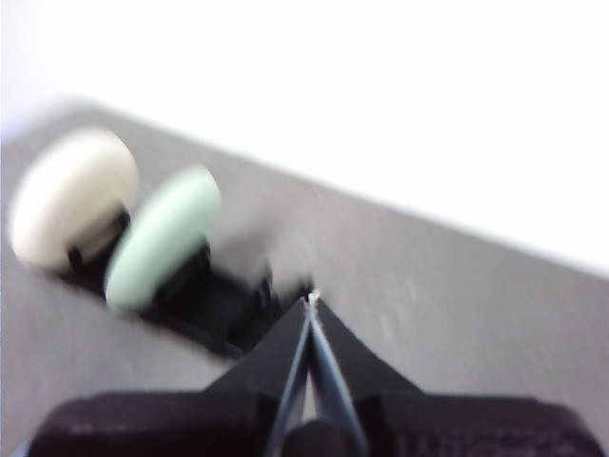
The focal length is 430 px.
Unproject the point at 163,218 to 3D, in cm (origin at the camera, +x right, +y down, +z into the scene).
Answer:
(-17.5, -1.0, 50.4)

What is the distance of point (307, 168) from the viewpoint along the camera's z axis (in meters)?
0.86

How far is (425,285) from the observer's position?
658 millimetres

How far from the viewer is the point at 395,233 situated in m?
0.74

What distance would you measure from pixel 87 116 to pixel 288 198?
526mm

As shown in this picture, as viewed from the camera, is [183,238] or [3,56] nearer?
[183,238]

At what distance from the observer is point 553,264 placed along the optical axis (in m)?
0.71

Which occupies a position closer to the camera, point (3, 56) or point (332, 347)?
point (332, 347)

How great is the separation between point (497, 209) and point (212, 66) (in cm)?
58.4

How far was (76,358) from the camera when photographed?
52.7cm

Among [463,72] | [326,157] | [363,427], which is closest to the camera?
[363,427]

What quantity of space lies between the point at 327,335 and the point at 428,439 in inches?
2.01

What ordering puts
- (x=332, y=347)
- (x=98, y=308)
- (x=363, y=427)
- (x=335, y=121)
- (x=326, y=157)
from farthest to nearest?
(x=326, y=157), (x=335, y=121), (x=98, y=308), (x=332, y=347), (x=363, y=427)

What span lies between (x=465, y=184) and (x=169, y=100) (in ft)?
2.05

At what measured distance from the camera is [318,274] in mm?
661

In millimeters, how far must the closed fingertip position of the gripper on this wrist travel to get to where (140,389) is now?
452

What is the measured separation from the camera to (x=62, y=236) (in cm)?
56.1

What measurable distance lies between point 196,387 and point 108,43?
74.8 centimetres

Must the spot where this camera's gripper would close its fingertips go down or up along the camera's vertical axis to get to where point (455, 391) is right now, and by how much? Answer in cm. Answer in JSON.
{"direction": "down", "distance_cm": 17.7}

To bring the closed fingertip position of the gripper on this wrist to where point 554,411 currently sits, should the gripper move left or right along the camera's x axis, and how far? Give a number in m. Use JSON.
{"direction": "right", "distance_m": 0.032}

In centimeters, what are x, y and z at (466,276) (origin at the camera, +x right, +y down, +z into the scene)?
(24.4, 7.8, 67.8)

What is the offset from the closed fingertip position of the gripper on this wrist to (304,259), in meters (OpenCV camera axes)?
(-0.013, 0.026, 0.548)

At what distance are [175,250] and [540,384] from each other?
0.49 m

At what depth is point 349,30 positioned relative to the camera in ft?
2.21

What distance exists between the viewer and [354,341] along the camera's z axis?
10.1 centimetres

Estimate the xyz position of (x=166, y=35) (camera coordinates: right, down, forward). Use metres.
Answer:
(-0.278, -0.367, 0.825)

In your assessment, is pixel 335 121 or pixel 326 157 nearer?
pixel 335 121
